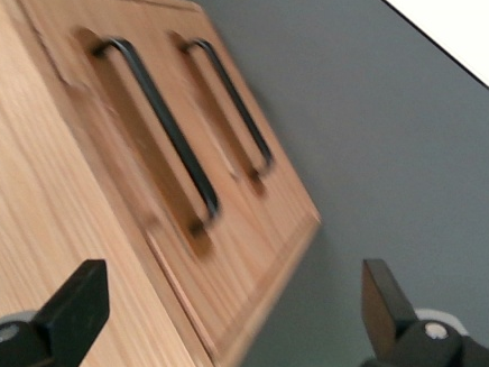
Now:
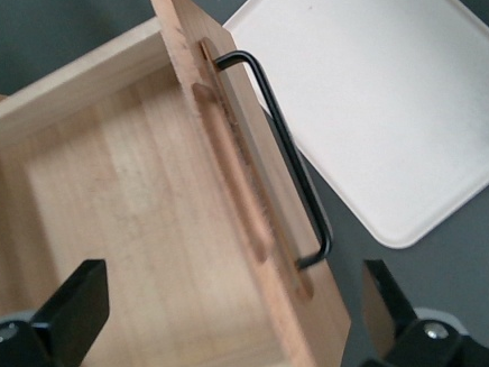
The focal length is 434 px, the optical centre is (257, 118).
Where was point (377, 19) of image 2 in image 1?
out of view
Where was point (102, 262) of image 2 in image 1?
on the gripper
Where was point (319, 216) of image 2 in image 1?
moved
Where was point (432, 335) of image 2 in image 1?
on the gripper
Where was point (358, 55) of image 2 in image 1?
out of view
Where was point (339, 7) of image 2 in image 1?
out of view
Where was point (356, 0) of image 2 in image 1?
out of view
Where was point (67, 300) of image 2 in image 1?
on the gripper
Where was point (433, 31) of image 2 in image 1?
out of view
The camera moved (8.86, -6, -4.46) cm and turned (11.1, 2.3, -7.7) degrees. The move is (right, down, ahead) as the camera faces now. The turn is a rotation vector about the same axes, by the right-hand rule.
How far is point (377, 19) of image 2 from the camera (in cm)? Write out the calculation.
In image 1: out of view, so can't triangulate
Estimated depth ≈ 55.7 cm
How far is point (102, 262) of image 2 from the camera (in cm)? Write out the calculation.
In image 1: it moves with the camera, so can't triangulate
Estimated depth ≈ 14.3 cm
